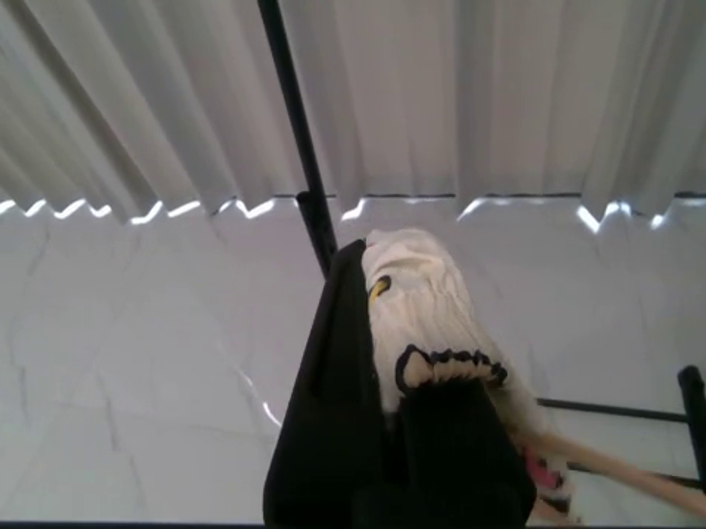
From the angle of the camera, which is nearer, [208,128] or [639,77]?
[639,77]

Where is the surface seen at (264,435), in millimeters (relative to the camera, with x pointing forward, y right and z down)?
(1233, -237, 453)

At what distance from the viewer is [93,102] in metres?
1.434

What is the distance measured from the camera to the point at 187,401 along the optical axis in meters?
1.310

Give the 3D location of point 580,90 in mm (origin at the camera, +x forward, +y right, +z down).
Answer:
(1174, 545, -421)

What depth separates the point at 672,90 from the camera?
3.729ft

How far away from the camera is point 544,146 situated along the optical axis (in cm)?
133.4

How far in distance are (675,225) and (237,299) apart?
4.318 ft

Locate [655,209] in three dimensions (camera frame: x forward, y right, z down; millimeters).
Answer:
(1405, 864, -158)

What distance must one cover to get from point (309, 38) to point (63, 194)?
126.2 centimetres

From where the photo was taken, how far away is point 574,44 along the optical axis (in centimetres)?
108.8

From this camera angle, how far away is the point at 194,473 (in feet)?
3.885

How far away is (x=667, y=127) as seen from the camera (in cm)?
121.1

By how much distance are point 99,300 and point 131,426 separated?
0.500 meters

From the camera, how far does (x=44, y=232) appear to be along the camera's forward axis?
5.866 feet

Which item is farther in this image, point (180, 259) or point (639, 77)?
point (180, 259)

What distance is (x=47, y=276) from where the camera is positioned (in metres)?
1.654

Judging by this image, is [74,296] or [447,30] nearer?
[447,30]

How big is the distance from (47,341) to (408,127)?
52.34 inches

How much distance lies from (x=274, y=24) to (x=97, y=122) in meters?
1.352

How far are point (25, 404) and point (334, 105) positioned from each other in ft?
4.194
